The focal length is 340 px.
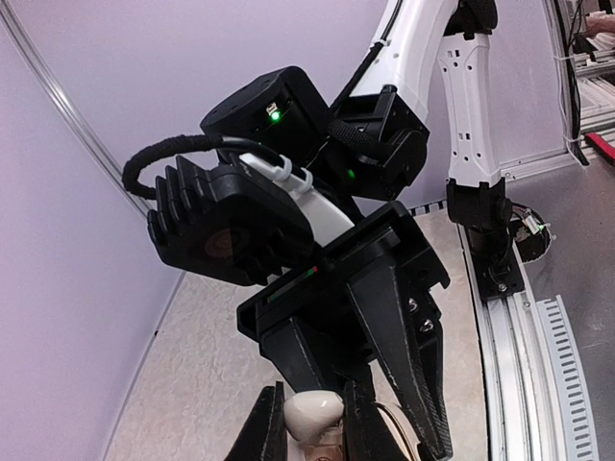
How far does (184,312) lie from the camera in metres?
0.769

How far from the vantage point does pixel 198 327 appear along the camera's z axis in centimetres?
70.8

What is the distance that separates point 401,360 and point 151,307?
841mm

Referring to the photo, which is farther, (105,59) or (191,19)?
(105,59)

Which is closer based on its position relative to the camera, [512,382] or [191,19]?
[512,382]

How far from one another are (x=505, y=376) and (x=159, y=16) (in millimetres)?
816

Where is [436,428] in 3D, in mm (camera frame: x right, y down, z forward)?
(44, 67, 97)

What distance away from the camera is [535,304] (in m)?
0.391

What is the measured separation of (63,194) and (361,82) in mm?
721

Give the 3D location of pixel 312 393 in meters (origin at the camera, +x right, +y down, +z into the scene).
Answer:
(0.001, 0.045, 0.087)

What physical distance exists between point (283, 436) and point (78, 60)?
0.858 metres

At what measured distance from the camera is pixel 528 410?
0.985 ft

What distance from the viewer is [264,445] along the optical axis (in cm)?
6.4

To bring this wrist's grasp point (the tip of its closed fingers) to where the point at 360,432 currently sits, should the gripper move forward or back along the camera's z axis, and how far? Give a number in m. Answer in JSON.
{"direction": "back", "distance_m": 0.027}

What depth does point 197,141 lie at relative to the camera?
116mm

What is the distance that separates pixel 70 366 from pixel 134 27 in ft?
2.341

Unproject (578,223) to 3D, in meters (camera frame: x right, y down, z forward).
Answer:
(0.442, -0.013, 0.434)

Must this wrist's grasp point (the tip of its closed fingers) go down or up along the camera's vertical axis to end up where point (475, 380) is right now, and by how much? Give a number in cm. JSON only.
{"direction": "down", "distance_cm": 14.0}

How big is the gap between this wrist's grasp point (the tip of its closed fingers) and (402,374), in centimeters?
3.3

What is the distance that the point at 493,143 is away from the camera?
375 millimetres

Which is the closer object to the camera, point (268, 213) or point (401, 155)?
point (268, 213)

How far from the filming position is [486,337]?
0.403m

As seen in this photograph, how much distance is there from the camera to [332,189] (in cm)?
20.0

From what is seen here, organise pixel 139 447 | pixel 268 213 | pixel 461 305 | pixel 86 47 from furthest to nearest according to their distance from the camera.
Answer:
pixel 86 47
pixel 139 447
pixel 461 305
pixel 268 213

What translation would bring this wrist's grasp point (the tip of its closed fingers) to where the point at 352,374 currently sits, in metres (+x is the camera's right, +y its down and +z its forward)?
(0.019, 0.016, 0.053)

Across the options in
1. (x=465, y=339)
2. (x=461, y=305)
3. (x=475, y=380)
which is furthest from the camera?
(x=461, y=305)

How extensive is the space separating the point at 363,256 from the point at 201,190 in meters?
0.079
